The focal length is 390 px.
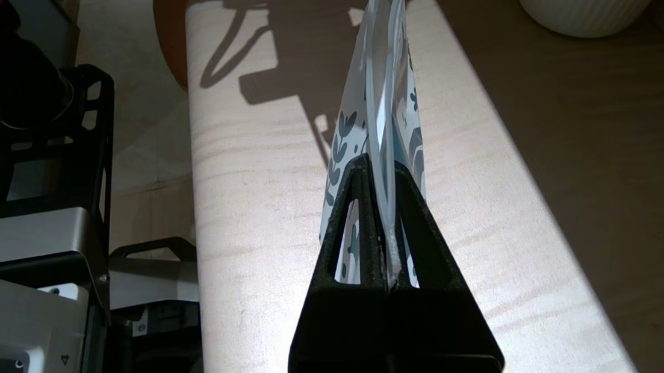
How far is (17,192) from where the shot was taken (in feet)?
1.53

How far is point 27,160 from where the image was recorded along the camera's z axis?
48.0 cm

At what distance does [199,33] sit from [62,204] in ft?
0.89

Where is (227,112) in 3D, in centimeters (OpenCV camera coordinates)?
(-7.4, -5.2, 27.7)

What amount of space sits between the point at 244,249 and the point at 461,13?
24.7 centimetres

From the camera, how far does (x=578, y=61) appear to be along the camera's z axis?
275mm

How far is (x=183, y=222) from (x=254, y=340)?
37.82 inches

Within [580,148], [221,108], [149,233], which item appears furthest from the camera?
[149,233]

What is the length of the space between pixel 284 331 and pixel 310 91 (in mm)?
162

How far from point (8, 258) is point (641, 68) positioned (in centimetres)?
59.6

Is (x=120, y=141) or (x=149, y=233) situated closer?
(x=149, y=233)

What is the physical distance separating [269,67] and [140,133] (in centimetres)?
110.8

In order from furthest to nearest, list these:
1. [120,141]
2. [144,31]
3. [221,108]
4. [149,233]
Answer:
1. [144,31]
2. [120,141]
3. [149,233]
4. [221,108]

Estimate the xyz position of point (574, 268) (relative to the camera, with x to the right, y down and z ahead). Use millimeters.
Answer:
(132, 45, 208)

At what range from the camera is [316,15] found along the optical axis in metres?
0.32

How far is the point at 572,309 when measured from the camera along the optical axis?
0.20 meters

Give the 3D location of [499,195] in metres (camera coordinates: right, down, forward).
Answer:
(0.101, 0.006, 0.231)

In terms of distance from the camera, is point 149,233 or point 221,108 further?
point 149,233

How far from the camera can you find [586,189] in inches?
9.00

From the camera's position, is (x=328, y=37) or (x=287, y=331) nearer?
(x=287, y=331)

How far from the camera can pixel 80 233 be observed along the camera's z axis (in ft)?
1.40

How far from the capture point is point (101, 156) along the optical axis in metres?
0.48

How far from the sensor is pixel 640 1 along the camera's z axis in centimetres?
25.6
